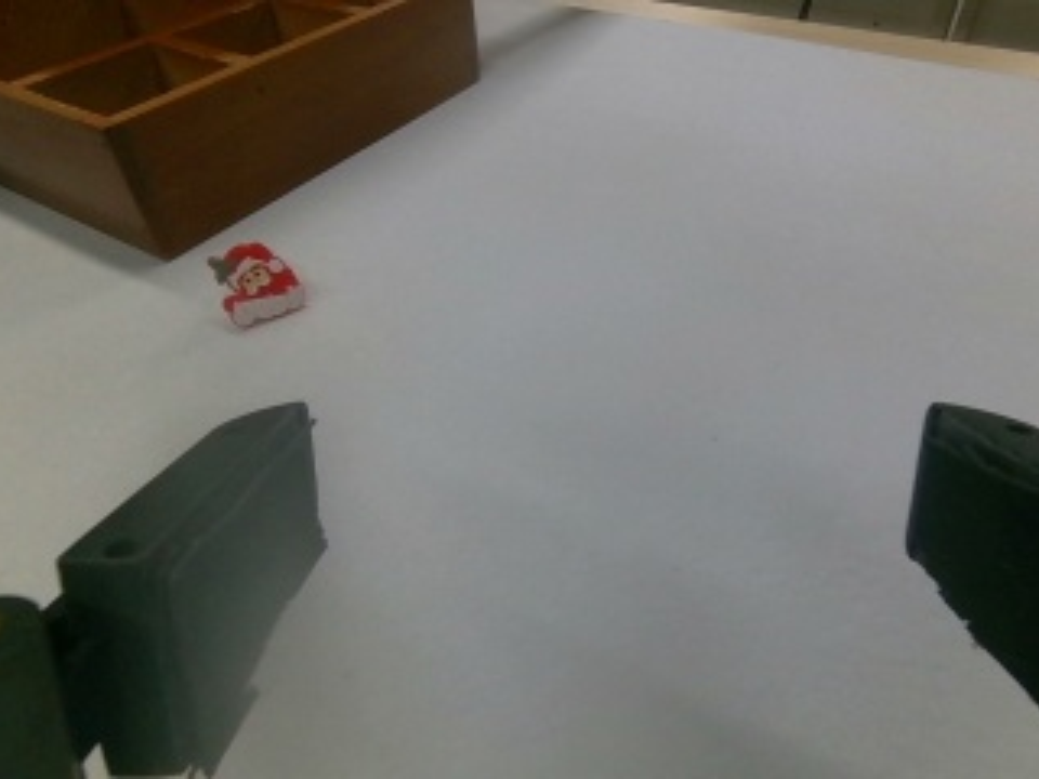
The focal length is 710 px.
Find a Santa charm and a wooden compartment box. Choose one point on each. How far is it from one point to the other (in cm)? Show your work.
Santa charm: pixel (254, 274), depth ≈ 22.1 cm
Wooden compartment box: pixel (150, 111), depth ≈ 23.2 cm
Difference across the image ≈ 6.8 cm
Depth difference = 23.2 − 22.1 = 1.1 cm
Distance = √(difference across the image² + depth difference²) = √(6.8² + 1.1²) = 6.9 cm
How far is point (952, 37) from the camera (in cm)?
128.2
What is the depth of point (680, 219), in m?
0.26
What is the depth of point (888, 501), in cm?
16.6
